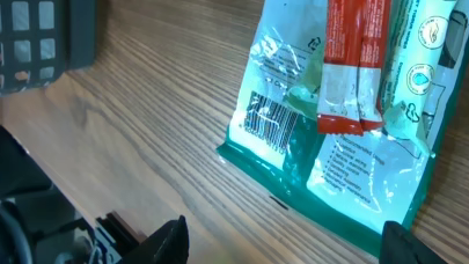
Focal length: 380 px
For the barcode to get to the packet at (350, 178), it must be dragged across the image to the right.
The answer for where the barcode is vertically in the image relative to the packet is up.
